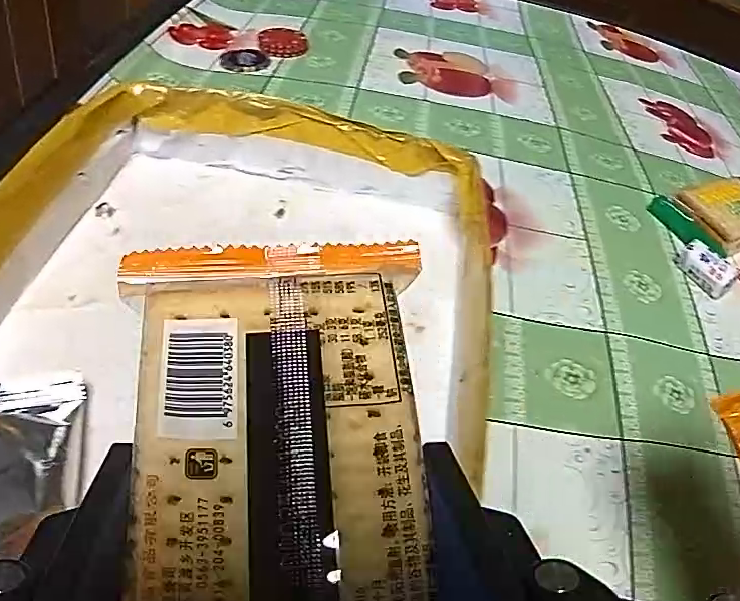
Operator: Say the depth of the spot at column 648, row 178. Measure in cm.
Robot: 38.4 centimetres.
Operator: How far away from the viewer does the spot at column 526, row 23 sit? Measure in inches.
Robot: 22.7 inches.
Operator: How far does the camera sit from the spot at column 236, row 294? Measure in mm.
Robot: 127 millimetres.
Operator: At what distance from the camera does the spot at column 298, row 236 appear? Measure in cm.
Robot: 28.4 centimetres.
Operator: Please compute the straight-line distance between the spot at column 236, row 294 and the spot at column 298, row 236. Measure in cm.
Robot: 16.0 centimetres.
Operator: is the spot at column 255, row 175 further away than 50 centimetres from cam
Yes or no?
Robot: No.
